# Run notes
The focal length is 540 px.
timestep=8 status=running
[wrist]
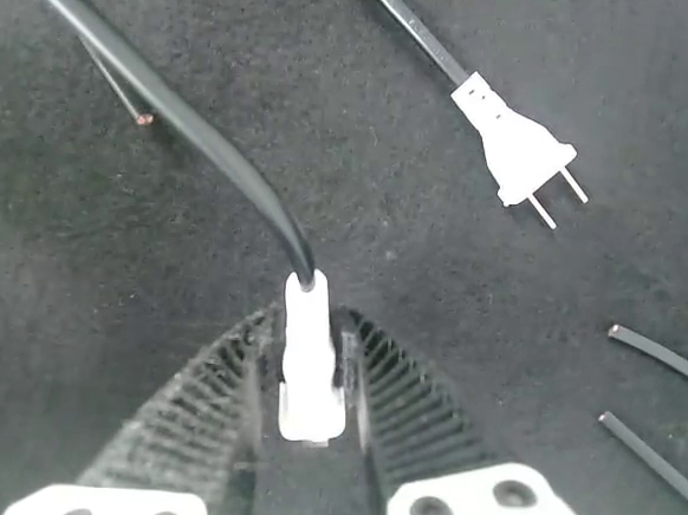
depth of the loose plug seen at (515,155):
15.9 cm
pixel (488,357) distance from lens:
17.1 cm
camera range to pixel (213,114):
16.7 cm
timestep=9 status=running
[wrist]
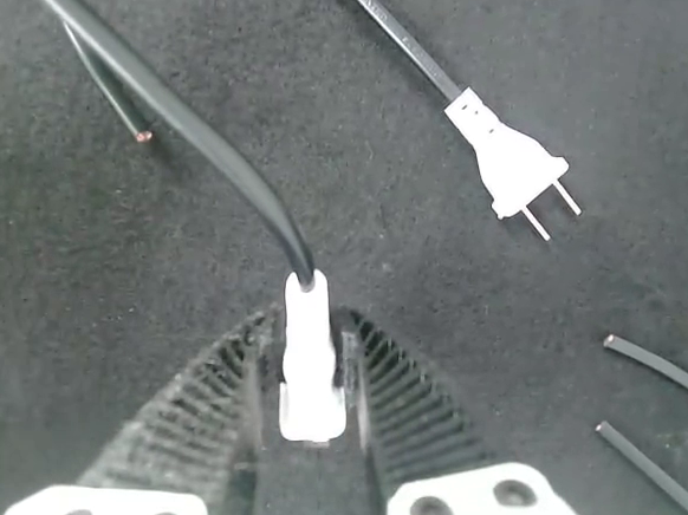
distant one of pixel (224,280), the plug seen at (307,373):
pixel (224,280)
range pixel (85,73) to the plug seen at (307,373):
12.3 cm
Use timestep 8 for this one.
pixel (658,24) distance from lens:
16.4 cm
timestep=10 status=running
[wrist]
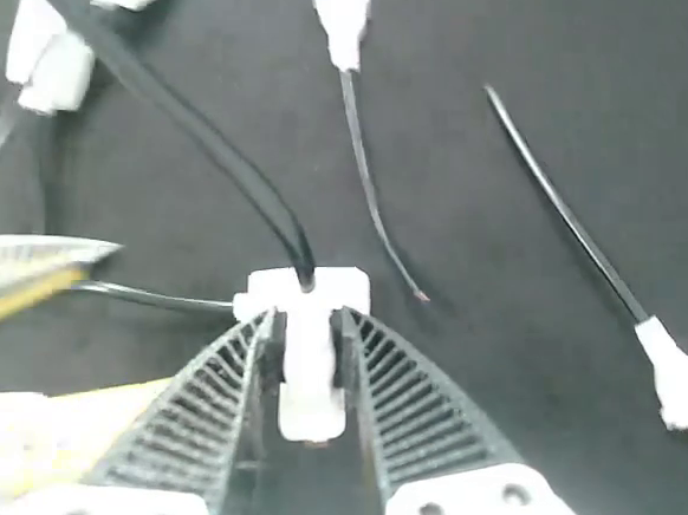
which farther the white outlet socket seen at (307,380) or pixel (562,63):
pixel (562,63)
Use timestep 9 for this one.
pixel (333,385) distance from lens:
11.9 cm
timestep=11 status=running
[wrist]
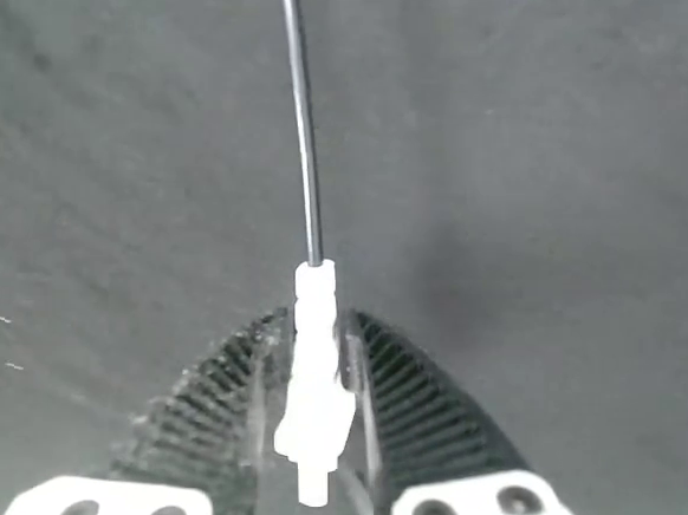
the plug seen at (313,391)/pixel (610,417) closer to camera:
the plug seen at (313,391)
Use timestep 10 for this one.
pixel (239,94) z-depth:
26.9 cm
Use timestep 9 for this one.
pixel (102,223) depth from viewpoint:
17.2 cm
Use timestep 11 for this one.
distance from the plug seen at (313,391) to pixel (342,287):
4.9 cm
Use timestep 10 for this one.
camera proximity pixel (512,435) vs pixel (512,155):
pixel (512,435)
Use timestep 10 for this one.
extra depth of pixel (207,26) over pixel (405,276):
4.6 cm
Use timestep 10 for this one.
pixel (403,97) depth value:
26.3 cm
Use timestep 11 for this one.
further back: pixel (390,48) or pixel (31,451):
pixel (31,451)
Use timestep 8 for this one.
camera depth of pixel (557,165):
15.6 cm
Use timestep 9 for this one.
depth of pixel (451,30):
16.8 cm
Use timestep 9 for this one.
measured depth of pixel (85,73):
17.0 cm
